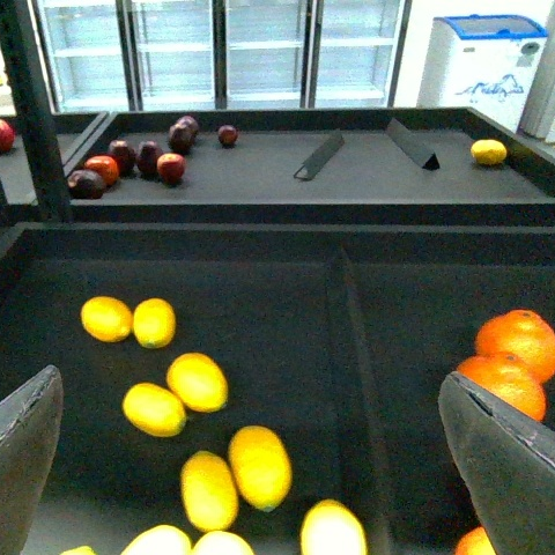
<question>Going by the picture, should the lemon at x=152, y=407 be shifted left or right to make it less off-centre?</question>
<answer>right</answer>
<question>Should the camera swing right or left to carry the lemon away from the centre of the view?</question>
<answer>right</answer>
